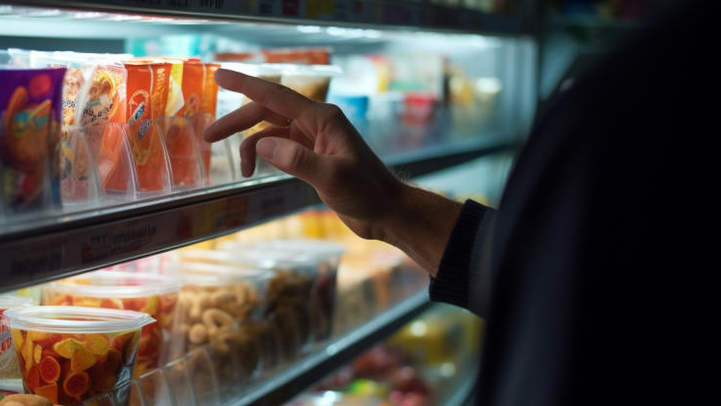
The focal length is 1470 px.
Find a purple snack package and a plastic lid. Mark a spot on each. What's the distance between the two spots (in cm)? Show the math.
Purple snack package: at (23, 137), depth ≈ 112.7 cm
Plastic lid: at (75, 319), depth ≈ 135.4 cm
Gap in the image plane ≈ 15.0 cm
Depth gap = 135.4 - 112.7 = 22.7 cm
Straight-line distance = √(gap in the image plane² + depth gap²) = √(15.0² + 22.7²) = 27.2 cm
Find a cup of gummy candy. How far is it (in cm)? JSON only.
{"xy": [75, 349], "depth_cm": 129.5}
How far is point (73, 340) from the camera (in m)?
1.296
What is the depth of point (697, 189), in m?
0.889
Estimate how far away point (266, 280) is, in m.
1.661
